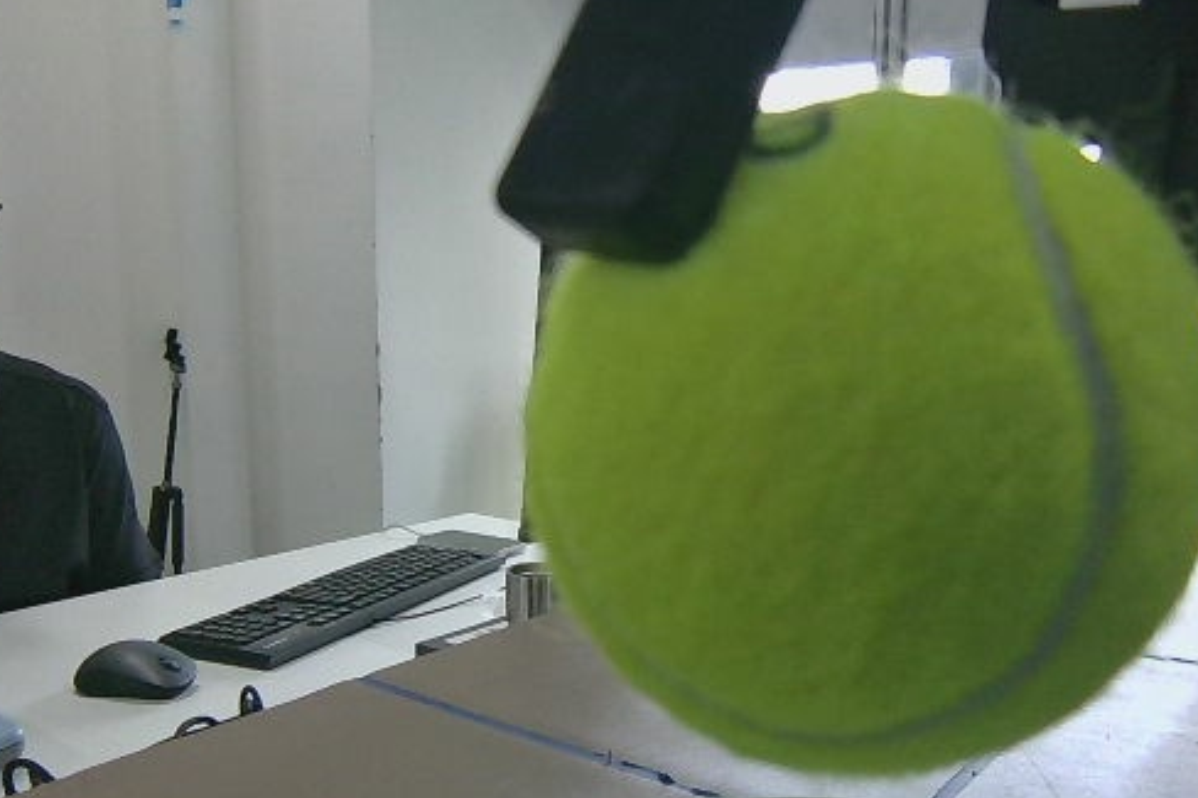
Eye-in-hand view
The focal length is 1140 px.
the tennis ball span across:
9.8 centimeters
